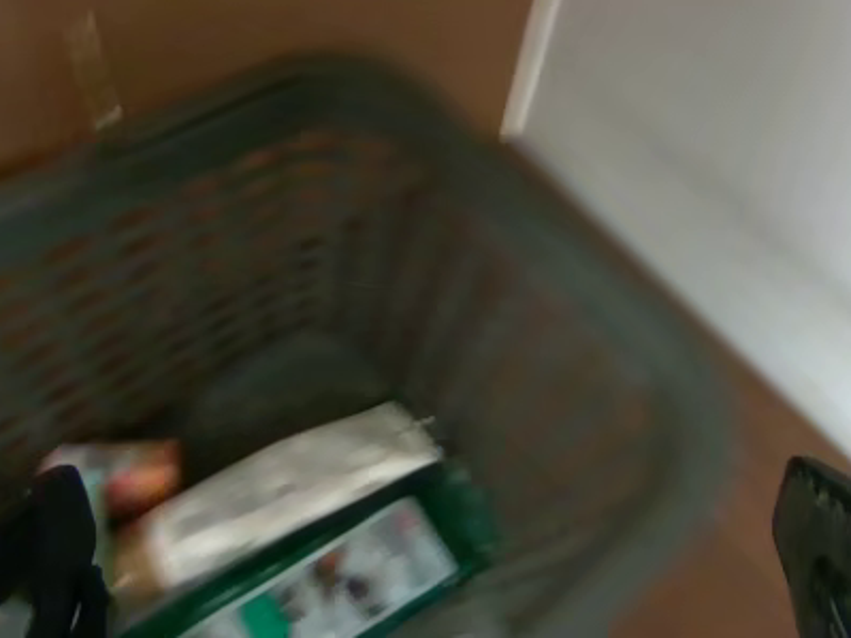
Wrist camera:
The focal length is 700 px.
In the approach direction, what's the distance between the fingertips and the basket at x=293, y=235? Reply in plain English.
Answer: Depth-wise, along the approach, the basket at x=293, y=235 lies in front of the fingers by 34.4 centimeters.
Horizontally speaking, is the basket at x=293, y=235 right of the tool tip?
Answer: No
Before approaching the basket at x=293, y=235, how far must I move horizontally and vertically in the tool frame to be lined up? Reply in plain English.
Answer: To line the gripper up with the basket at x=293, y=235 in its own frame, it should move 9.7 centimeters to the left and 11.7 centimeters down.
